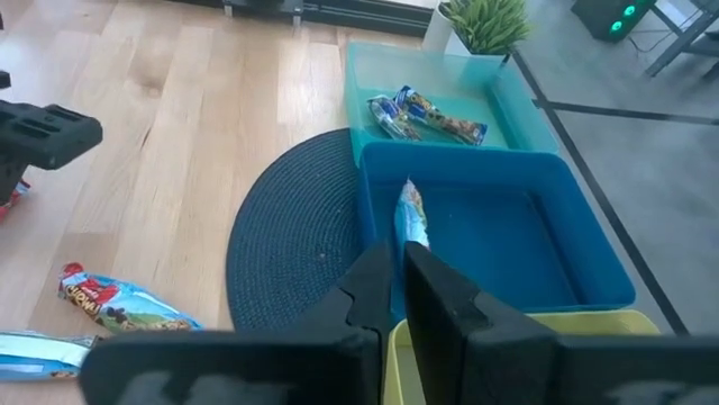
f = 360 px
Prompt: Would you say the blue plastic tray seen at (515,232) is left or right of the gripper?
Response: Right

Prompt: Please estimate how far the blue plastic tray seen at (515,232) lies ahead of the gripper tips along its pointing axis. [millimetres]
Response: ~318 millimetres

